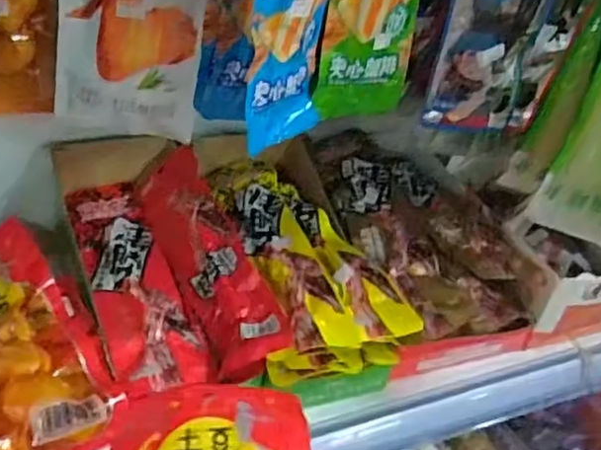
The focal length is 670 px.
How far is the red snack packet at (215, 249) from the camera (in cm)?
59.7
